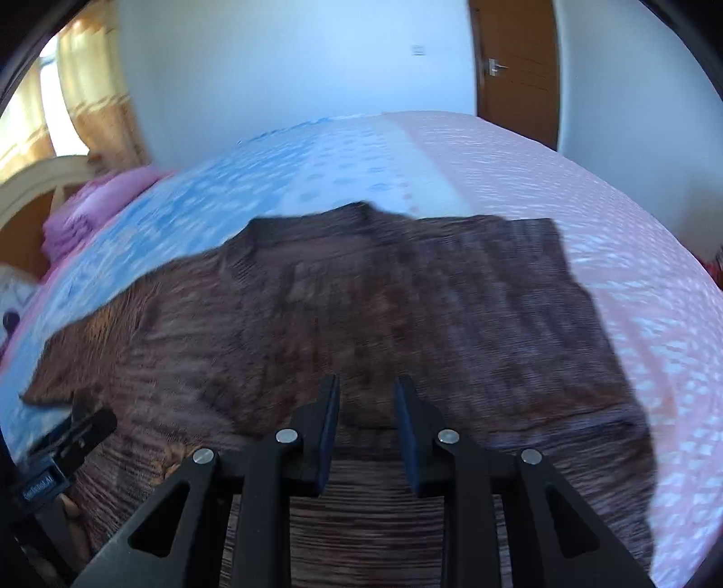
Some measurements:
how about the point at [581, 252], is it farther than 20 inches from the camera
nope

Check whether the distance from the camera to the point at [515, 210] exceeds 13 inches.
nope

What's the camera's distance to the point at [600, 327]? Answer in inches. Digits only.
5.0

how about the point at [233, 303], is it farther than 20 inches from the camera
nope

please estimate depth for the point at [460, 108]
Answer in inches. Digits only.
64.0

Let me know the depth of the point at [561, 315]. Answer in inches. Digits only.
5.4

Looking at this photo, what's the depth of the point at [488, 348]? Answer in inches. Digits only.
5.5

